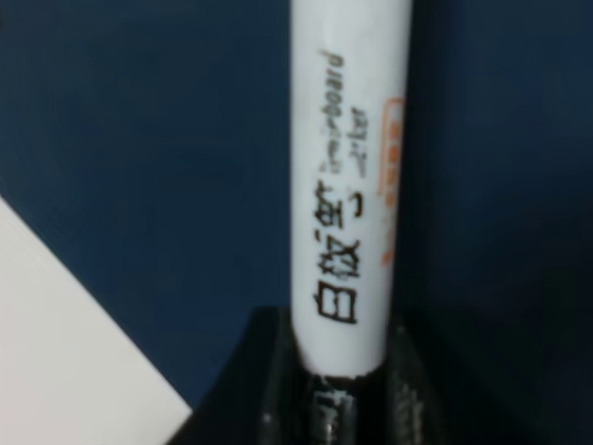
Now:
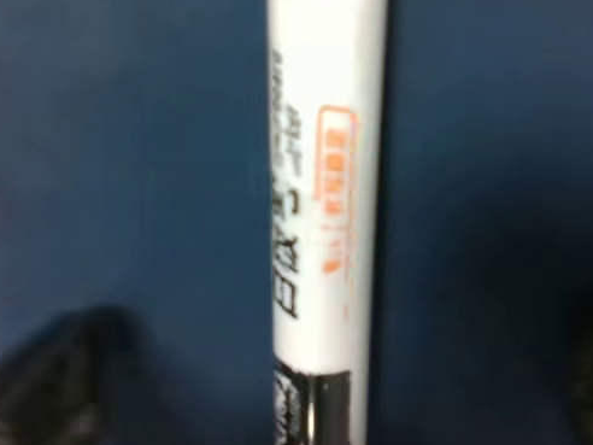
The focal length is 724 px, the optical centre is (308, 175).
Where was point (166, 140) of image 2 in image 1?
[239, 88]
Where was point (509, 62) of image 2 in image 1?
[505, 18]
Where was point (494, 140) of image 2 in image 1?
[495, 80]
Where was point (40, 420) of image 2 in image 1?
on the gripper
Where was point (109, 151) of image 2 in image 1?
[194, 98]
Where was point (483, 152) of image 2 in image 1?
[487, 90]
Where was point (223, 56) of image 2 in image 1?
[284, 19]
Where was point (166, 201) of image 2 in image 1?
[238, 138]
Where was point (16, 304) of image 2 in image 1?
[116, 228]
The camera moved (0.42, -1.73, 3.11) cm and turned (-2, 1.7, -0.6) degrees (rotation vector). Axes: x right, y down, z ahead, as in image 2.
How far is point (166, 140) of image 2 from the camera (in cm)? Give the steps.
Match in image 1: (239, 88)
Lens distortion: small
Corrected for the turn = (239, 88) rotated by (2, -1.7, 0.6) degrees = (218, 61)
Parallax in y = 61 - 140 = -79 px
Pixels from centre = 61 - 175 = -114 px
Depth = (focal length · move down - pixels from centre · move ahead) / parallax = (724 · (-1.73) - (-114) · 3.11) / (-79) = (-1252.52 - (-354.54)) / (-79) = -897.98 / (-79) = 11.4 cm
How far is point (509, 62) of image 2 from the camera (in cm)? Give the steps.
Match in image 1: (505, 18)
Lens distortion: small
Corrected for the turn = (505, 18) rotated by (2, -1.7, 0.6) degrees = (485, -5)
Parallax in y = -5 - 62 = -67 px
Pixels from centre = -5 - 175 = -180 px
Depth = (focal length · move down - pixels from centre · move ahead) / parallax = (724 · (-1.73) - (-180) · 3.11) / (-67) = (-1252.52 - (-559.8)) / (-67) = -692.72 / (-67) = 10.3 cm
